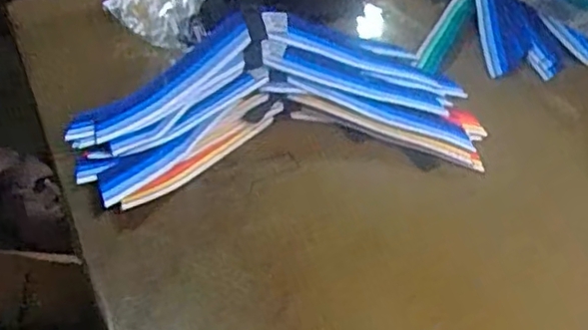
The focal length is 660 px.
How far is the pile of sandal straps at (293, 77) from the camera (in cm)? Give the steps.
Edges: (64, 136), (467, 95)
True size ≈ 37.3 cm
Size in pixels = √((467 - 64)² + (136 - 95)²) = 405 px
Distance from the camera = focal length · true size / size in pixels = 660 · 37.3 / 405 = 60.8 cm
